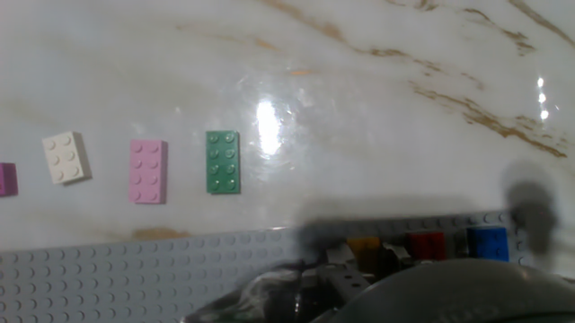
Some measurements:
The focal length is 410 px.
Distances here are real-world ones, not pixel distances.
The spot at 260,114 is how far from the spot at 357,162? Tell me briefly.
approx 5.8 centimeters
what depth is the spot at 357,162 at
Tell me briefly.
Somewhere near 21.8 centimeters.
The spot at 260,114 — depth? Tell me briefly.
About 21.8 centimeters.
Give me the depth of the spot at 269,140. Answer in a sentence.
I'd say 21.8 centimeters.
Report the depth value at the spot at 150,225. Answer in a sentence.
Its depth is about 21.5 centimeters.
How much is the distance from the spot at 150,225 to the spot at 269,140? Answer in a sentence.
The distance is about 7.7 centimeters.
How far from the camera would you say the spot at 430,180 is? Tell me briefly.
Around 21.8 centimeters.
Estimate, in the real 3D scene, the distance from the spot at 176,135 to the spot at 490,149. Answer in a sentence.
It comes to 16.8 centimeters.
